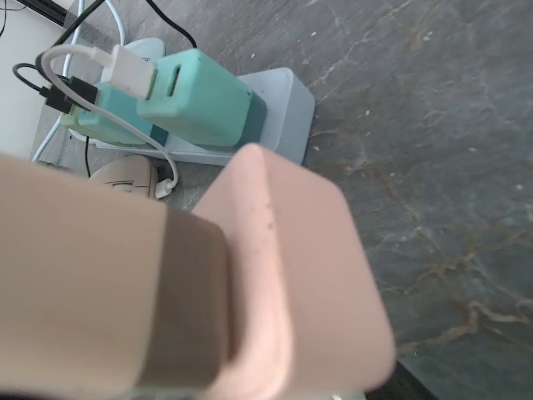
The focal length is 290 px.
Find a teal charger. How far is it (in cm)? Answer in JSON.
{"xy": [200, 103], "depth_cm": 11.3}
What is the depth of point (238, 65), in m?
0.211
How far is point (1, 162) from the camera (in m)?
0.038
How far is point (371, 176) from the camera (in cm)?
12.9
